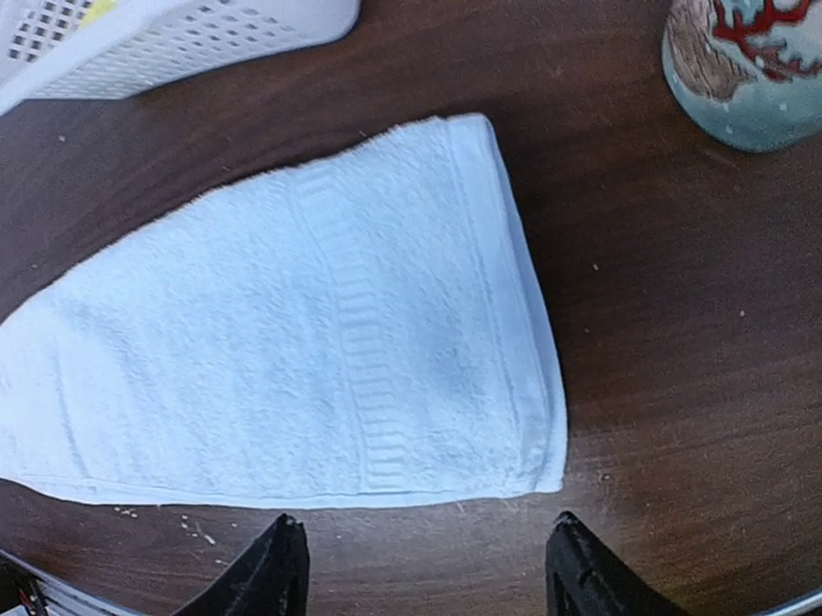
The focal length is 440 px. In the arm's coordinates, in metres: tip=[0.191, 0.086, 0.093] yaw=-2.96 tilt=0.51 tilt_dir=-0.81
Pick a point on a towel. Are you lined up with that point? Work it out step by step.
Towel: at (324, 336)
Going straight down, the gripper lands at: (480, 445)
Gap right in the picture ~ -0.069 m
Gap up in the picture ~ 0.042 m
Picture right, in the arm's axes = (cos(yaw), sin(yaw)) = (cos(-2.96), sin(-2.96)) = (-0.984, -0.181)
Picture up, in the arm's axes = (-sin(yaw), cos(yaw)) = (0.181, -0.984)
Move = gap right * picture right + gap up * picture up = -0.069 * (-0.984, -0.181) + 0.042 * (0.181, -0.984) = (0.075, -0.029) m
Goal = tip + move = (0.191, 0.086) + (0.075, -0.029) = (0.266, 0.057) m
Distance to move = sqrt(0.075**2 + (-0.029)**2) = 0.080 m
Lined up (within 0.02 m)? 0.080 >= 0.02, so no
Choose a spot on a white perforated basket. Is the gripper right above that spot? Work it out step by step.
White perforated basket: at (147, 44)
Going straight down, the gripper lands at: (480, 445)
Gap right in the picture ~ -0.128 m
Gap up in the picture ~ 0.173 m
Picture right, in the arm's axes = (cos(yaw), sin(yaw)) = (cos(-2.96), sin(-2.96)) = (-0.984, -0.181)
Picture up, in the arm's axes = (-sin(yaw), cos(yaw)) = (0.181, -0.984)
Move = gap right * picture right + gap up * picture up = -0.128 * (-0.984, -0.181) + 0.173 * (0.181, -0.984) = (0.157, -0.147) m
Goal = tip + move = (0.191, 0.086) + (0.157, -0.147) = (0.348, -0.061) m
Distance to move = sqrt(0.157**2 + (-0.147)**2) = 0.215 m
Lined up (within 0.02 m)? 0.215 >= 0.02, so no
